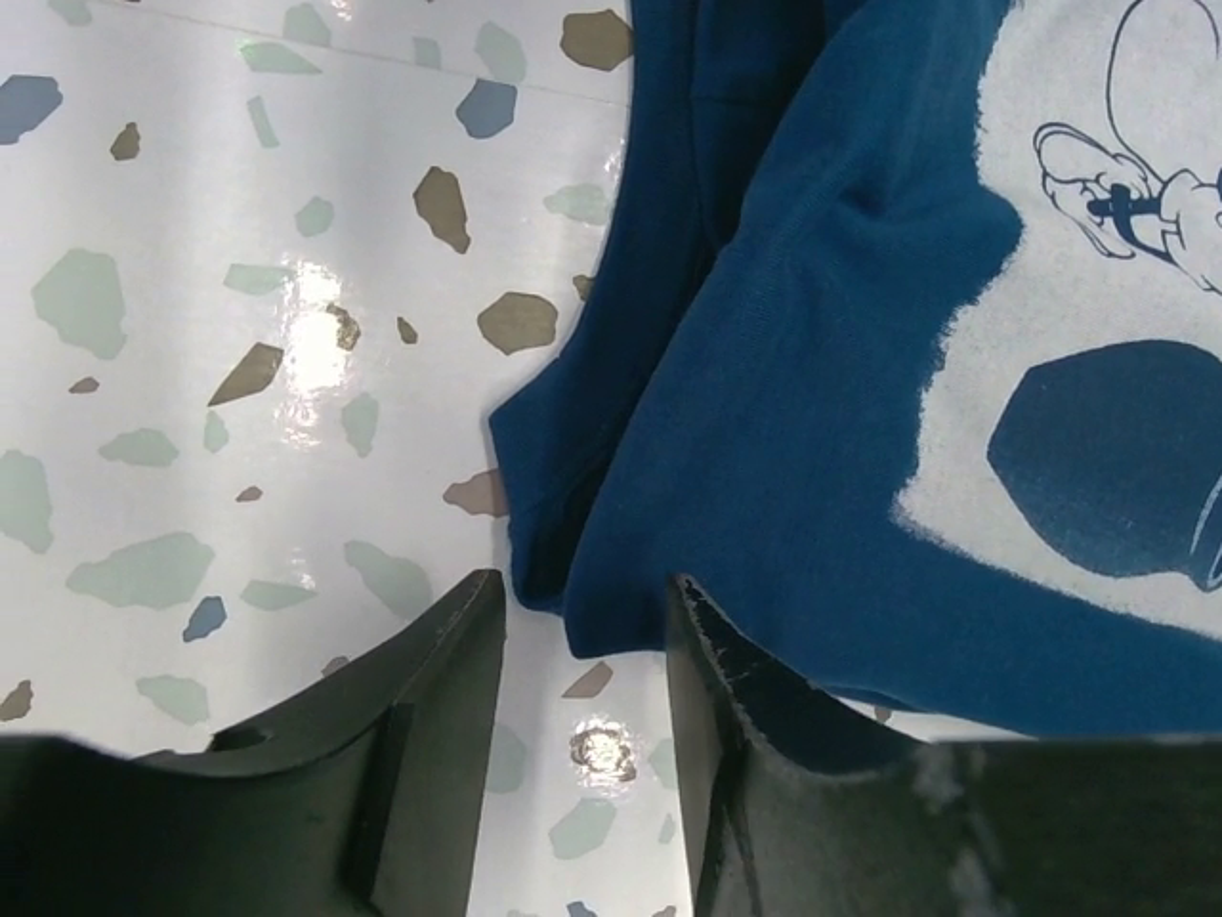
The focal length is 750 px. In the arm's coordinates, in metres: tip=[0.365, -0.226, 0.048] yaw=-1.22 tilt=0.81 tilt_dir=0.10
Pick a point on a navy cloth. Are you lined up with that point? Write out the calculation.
Navy cloth: at (760, 463)
Spot straight below the gripper: (572, 577)
Offset right in the image ≈ 0.040 m
Offset up in the image ≈ 0.025 m
Image right, in the arm's axes = (cos(yaw), sin(yaw)) = (cos(-1.22), sin(-1.22)) = (0.344, -0.939)
Image up, in the arm's axes = (-sin(yaw), cos(yaw)) = (0.939, 0.344)
Move = offset right × image right + offset up × image up = 0.040 × (0.344, -0.939) + 0.025 × (0.939, 0.344) = (0.037, -0.029) m
New position = tip + move = (0.365, -0.226) + (0.037, -0.029) = (0.402, -0.255) m
Length of the move = √(0.037² + (-0.029)²) = 0.047 m
Lined up (within 0.02 m)? 0.047 ≥ 0.02, so no
